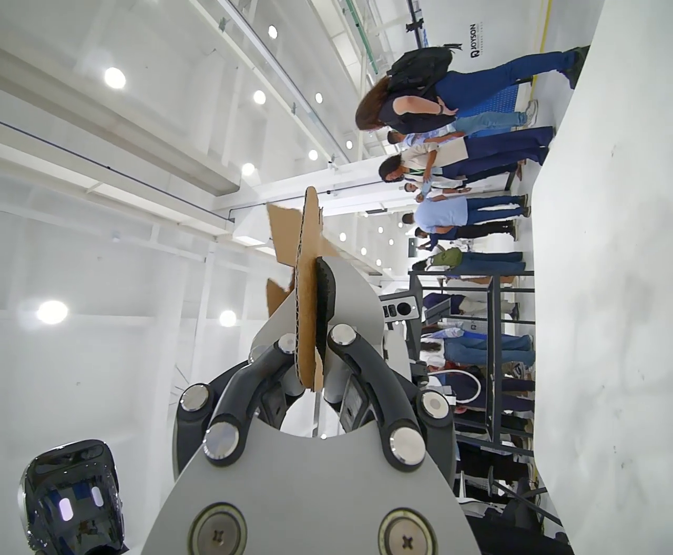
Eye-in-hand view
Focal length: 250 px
Prompt: I'm trying to tell which is farther from the camera, the spot at 115,157 or the spot at 258,111.
Response: spot at 258,111

Prompt: Along the viewing direction, how far away is the spot at 248,116 (meters)?
Response: 4.30

Prompt: The spot at 114,390 vs the spot at 84,107, which is nearer the lens?
Response: spot at 84,107

Prompt: Quick one: depth of the spot at 176,217 (meters)?
Response: 3.50

